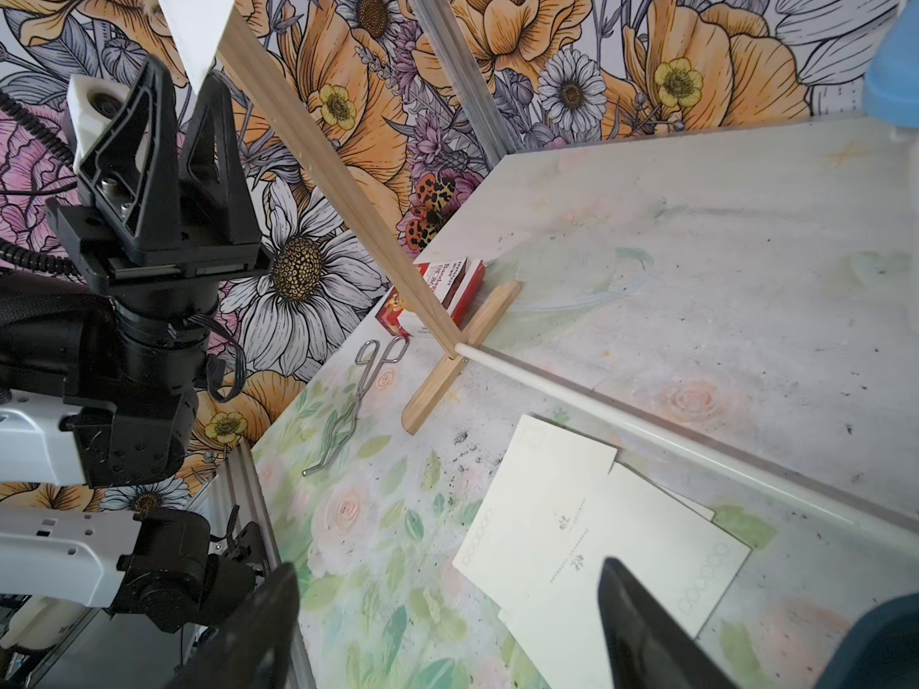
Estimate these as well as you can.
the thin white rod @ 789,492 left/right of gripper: Right
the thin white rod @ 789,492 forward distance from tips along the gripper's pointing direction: 4.4 in
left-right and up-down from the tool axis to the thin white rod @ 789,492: Right by 7.9 in / down by 3.2 in
